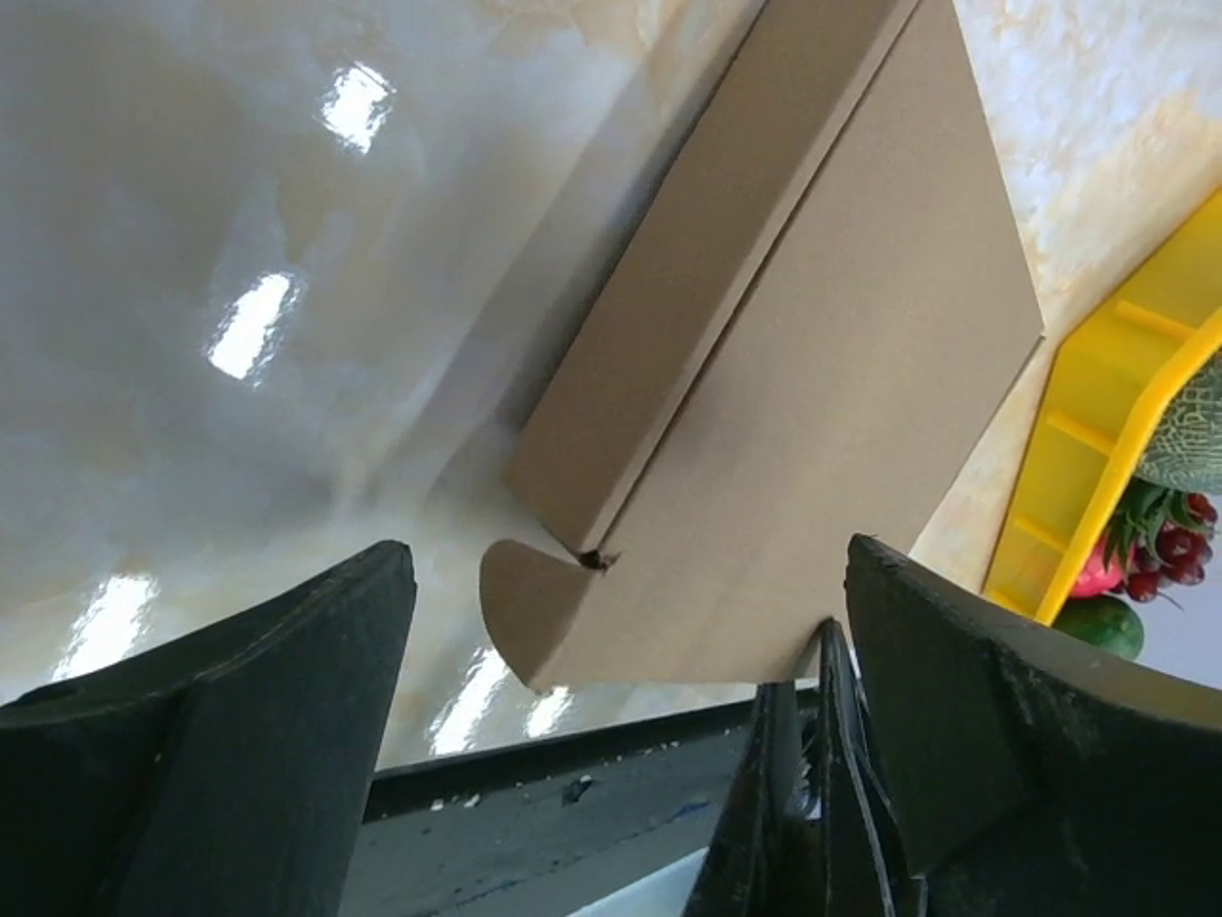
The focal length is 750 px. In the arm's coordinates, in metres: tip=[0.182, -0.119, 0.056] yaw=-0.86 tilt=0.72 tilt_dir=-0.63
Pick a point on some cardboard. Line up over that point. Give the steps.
Cardboard: pixel (808, 335)
Spot straight below the gripper: (605, 538)
Gap right in the picture ≈ 0.060 m
Gap up in the picture ≈ 0.024 m
Picture right, in the arm's axes = (cos(yaw), sin(yaw)) = (cos(-0.86), sin(-0.86)) = (0.652, -0.758)
Picture up, in the arm's axes = (-sin(yaw), cos(yaw)) = (0.758, 0.652)
Move = gap right × picture right + gap up × picture up = 0.060 × (0.652, -0.758) + 0.024 × (0.758, 0.652) = (0.057, -0.030) m
Goal = tip + move = (0.182, -0.119) + (0.057, -0.030) = (0.239, -0.149) m
Length of the move = √(0.057² + (-0.030)²) = 0.064 m
Lined up to begin with (within 0.02 m)? 0.064 ≥ 0.02, so no
